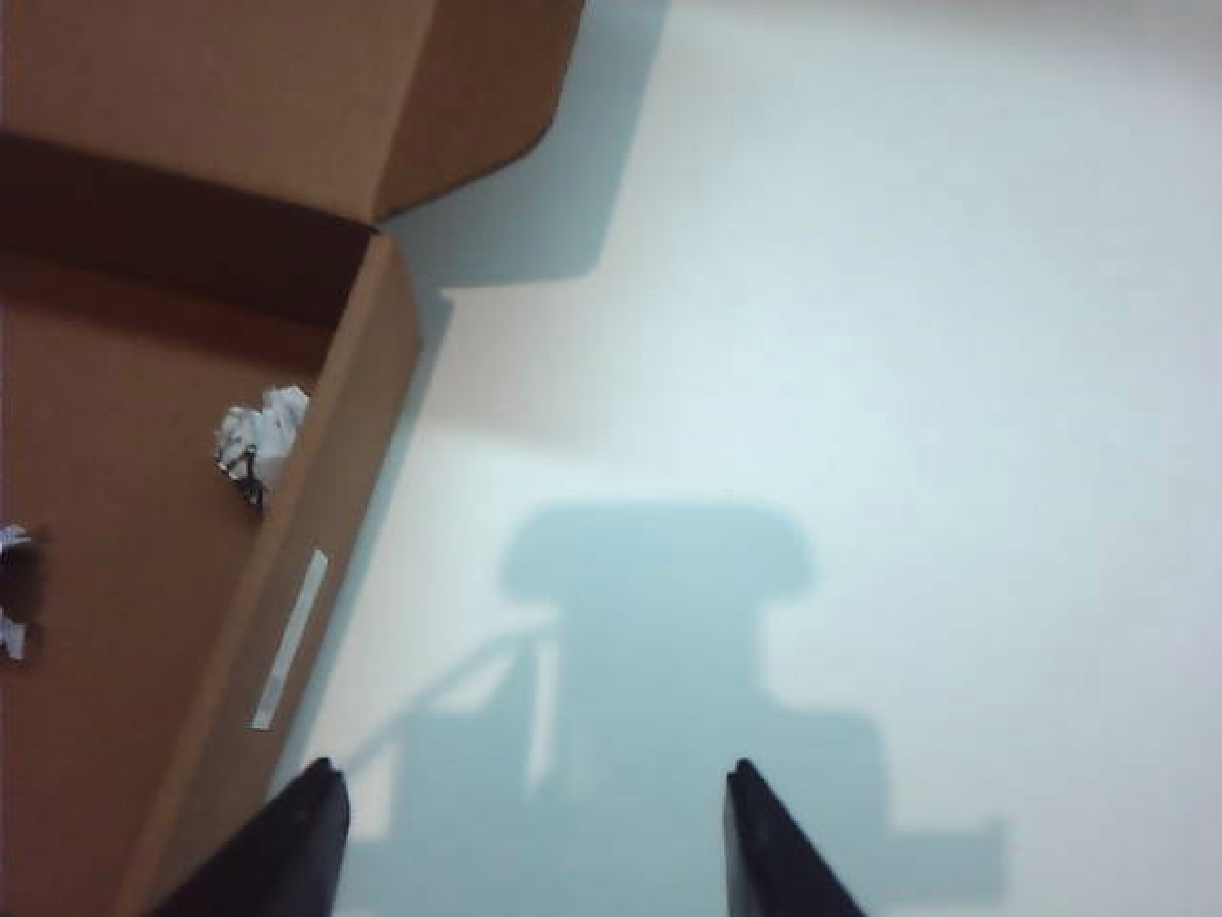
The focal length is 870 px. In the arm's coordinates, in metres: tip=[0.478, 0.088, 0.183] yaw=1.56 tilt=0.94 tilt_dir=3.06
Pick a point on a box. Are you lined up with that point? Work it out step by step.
Box: at (134, 287)
Going straight down, the gripper lands at: (540, 804)
Gap right in the picture ~ -0.133 m
Gap up in the picture ~ 0.144 m
Picture right, in the arm's axes = (cos(yaw), sin(yaw)) = (cos(1.56), sin(1.56)) = (0.011, 1.000)
Picture up, in the arm's axes = (-sin(yaw), cos(yaw)) = (-1.000, 0.011)
Move = gap right * picture right + gap up * picture up = -0.133 * (0.011, 1.000) + 0.144 * (-1.000, 0.011) = (-0.145, -0.131) m
Goal = tip + move = (0.478, 0.088) + (-0.145, -0.131) = (0.333, -0.043) m
Distance to move = sqrt((-0.145)**2 + (-0.131)**2) = 0.195 m
Lined up (within 0.02 m)? 0.195 >= 0.02, so no
